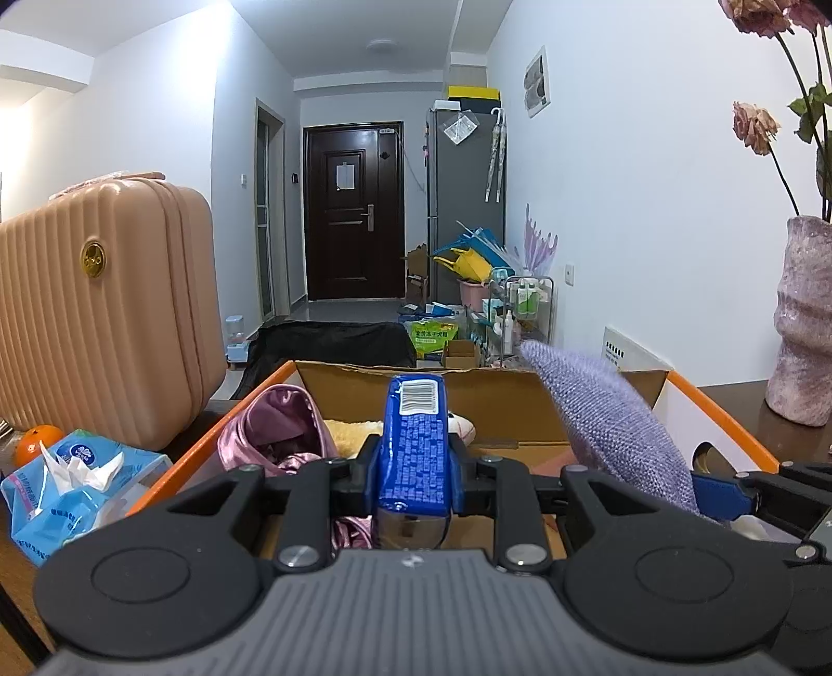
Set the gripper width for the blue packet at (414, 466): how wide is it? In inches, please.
0.9
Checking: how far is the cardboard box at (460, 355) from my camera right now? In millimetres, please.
2059
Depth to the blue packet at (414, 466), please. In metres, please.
0.123
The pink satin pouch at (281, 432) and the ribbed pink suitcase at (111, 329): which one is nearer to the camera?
pink satin pouch
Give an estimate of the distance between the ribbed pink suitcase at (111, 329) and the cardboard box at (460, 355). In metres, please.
1.893
